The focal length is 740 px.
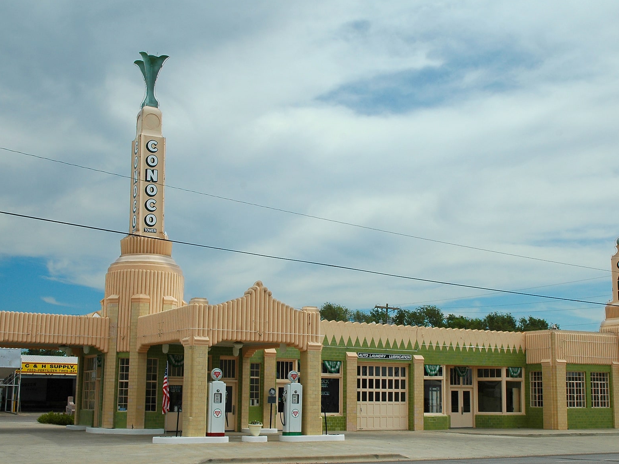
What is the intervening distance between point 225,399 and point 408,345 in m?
11.3

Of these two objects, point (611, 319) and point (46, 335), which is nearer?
point (46, 335)

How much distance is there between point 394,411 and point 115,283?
525 inches

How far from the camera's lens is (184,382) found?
23.5m

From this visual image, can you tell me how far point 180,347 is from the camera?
27906 mm

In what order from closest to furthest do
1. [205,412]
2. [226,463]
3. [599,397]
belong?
[226,463], [205,412], [599,397]

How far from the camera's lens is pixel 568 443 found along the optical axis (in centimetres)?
2644

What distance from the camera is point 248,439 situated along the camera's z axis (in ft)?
76.8

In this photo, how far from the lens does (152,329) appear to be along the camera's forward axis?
26771 millimetres

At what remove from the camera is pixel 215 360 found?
92.6 feet

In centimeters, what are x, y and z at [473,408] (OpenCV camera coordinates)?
(793, 857, 3541)

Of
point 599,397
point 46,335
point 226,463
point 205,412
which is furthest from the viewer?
point 599,397

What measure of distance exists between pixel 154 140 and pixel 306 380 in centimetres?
1291

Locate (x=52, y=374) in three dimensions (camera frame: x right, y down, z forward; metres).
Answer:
(-18.04, 10.05, 51.70)

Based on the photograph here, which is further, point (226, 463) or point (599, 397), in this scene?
point (599, 397)

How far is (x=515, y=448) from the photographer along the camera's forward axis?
23.5 m

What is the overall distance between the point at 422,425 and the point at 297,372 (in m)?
10.2

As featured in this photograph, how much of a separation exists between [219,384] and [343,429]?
9330mm

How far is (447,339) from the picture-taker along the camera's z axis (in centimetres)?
3448

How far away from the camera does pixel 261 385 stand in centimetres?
2945

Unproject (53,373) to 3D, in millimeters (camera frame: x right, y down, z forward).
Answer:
(-17917, 9940, 51579)

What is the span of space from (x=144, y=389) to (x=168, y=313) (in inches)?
154

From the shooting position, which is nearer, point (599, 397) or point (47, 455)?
point (47, 455)
